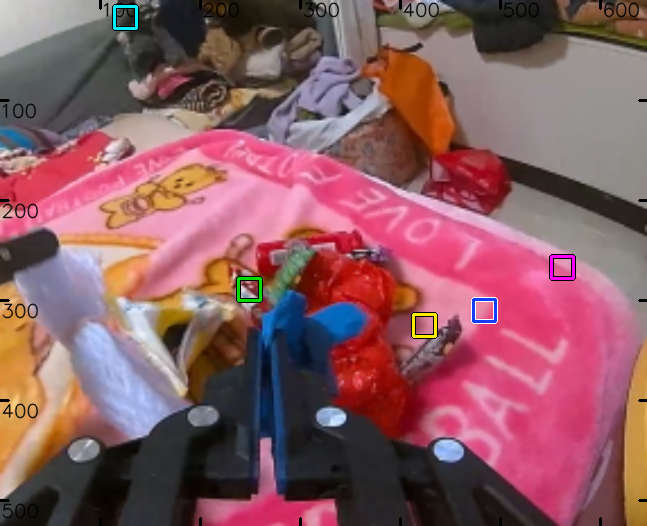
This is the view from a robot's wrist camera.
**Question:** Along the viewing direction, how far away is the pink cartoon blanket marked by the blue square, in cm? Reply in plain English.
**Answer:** 27.0 cm.

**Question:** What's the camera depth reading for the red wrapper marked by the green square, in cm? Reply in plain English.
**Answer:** The camera is 29.1 cm from the red wrapper marked by the green square.

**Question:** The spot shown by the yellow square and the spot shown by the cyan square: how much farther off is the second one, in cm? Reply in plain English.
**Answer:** The gap is 105.2 cm.

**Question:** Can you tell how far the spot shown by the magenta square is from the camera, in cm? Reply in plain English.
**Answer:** I'd say 28.6 cm.

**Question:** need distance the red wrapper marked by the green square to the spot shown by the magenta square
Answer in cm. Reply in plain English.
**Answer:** approx 26.9 cm

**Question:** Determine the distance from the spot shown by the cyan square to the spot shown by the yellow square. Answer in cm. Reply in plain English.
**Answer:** About 186.4 cm.

